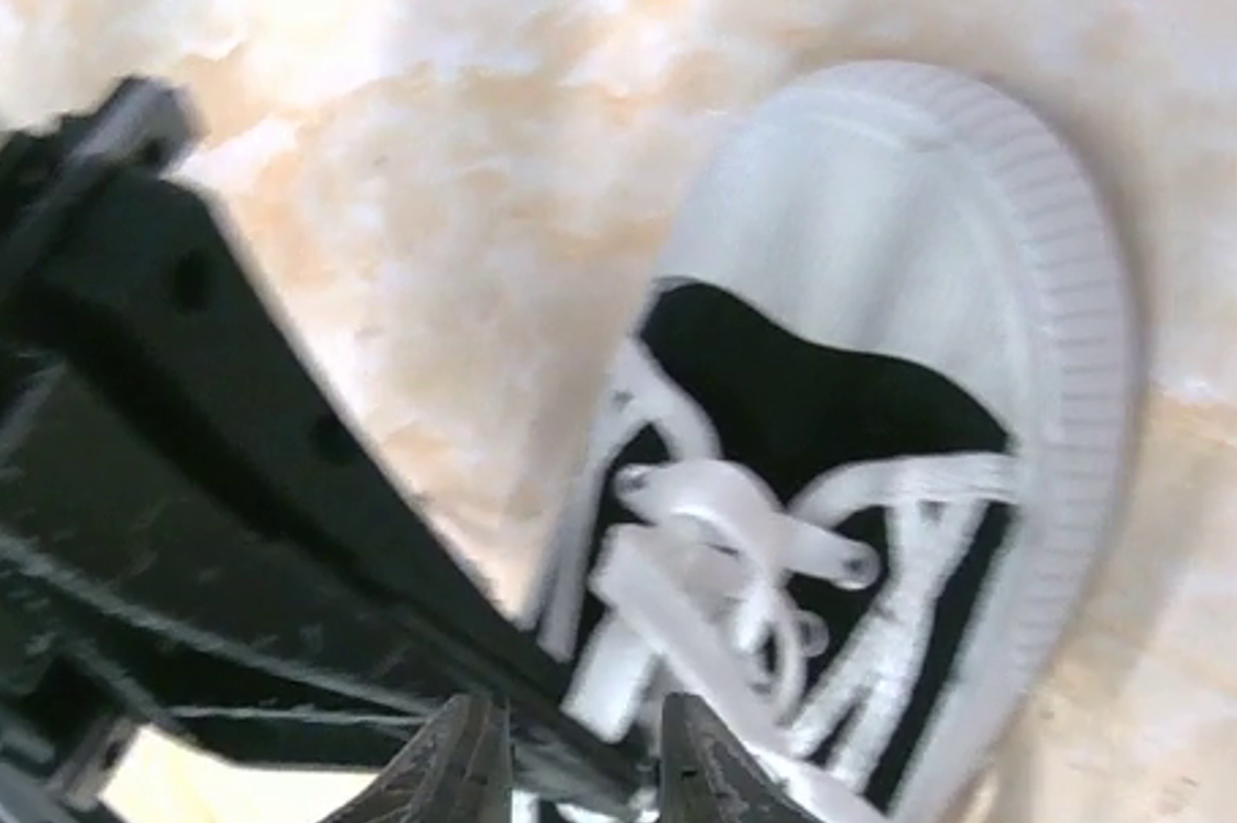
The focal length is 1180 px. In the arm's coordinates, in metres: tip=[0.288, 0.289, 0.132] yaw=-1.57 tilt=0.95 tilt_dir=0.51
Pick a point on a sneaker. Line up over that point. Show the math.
Sneaker: at (835, 519)
Spot straight below the gripper: (813, 643)
Offset right in the picture ≈ 0.003 m
Offset up in the picture ≈ 0.022 m
Picture right, in the arm's axes = (cos(yaw), sin(yaw)) = (cos(-1.57), sin(-1.57)) = (0.001, -1.000)
Picture up, in the arm's axes = (-sin(yaw), cos(yaw)) = (1.000, 0.001)
Move = offset right × picture right + offset up × picture up = 0.003 × (0.001, -1.000) + 0.022 × (1.000, 0.001) = (0.022, -0.003) m
New position = tip + move = (0.288, 0.289) + (0.022, -0.003) = (0.310, 0.286) m
Distance to move = √(0.022² + (-0.003)²) = 0.022 m
Lined up already (within 0.02 m)? 0.022 ≥ 0.02, so no
